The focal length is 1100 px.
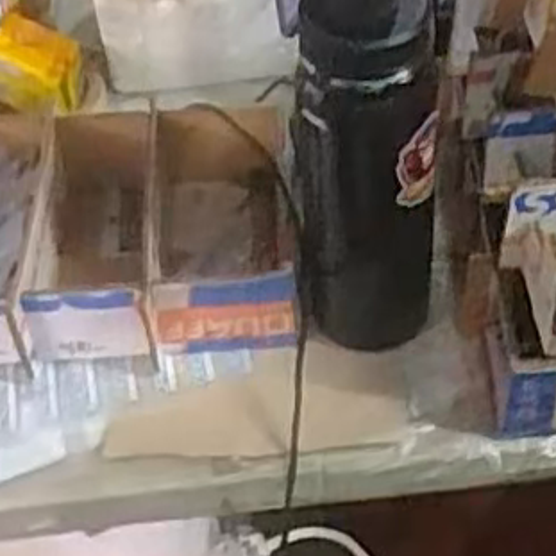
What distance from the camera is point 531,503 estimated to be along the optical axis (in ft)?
4.586

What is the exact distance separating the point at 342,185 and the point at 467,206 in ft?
0.387

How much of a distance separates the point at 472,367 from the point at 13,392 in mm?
288

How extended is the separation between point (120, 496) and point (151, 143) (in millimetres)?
248

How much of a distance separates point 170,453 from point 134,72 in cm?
33.7

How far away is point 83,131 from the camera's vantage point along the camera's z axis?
2.602 feet

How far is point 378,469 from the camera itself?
67.6 cm

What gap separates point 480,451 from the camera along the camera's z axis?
675 mm

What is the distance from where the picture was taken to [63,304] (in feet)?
2.218

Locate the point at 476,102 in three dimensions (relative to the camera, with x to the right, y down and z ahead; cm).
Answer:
(12.7, -11.2, 69.1)

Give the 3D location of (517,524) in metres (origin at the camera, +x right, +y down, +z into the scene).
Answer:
(0.302, 0.309, 1.404)

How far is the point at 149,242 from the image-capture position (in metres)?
0.715

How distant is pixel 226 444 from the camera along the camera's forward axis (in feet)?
2.225

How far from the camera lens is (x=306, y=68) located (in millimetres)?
562

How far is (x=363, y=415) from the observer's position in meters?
0.693

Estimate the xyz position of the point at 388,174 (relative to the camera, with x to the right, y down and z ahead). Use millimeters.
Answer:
(63, -58, 615)

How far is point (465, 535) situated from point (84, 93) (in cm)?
82.0

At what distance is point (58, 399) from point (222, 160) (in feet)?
0.667
